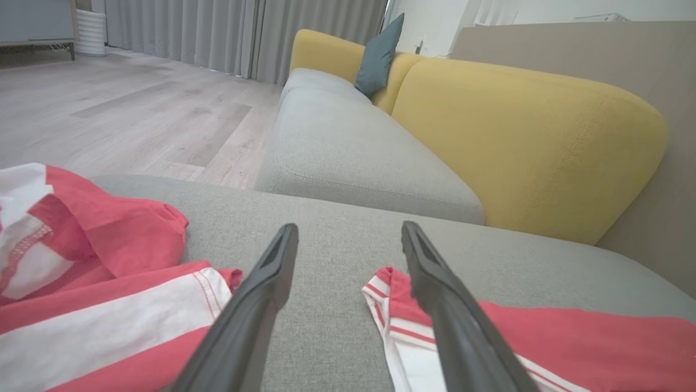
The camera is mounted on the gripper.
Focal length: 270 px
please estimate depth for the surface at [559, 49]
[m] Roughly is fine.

0.93

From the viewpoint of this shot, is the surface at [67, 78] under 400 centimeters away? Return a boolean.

True

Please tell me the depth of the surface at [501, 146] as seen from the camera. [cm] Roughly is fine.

71

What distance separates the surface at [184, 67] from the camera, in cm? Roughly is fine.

285

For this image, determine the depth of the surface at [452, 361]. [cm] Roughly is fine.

6

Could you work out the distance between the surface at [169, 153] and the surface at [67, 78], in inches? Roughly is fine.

53

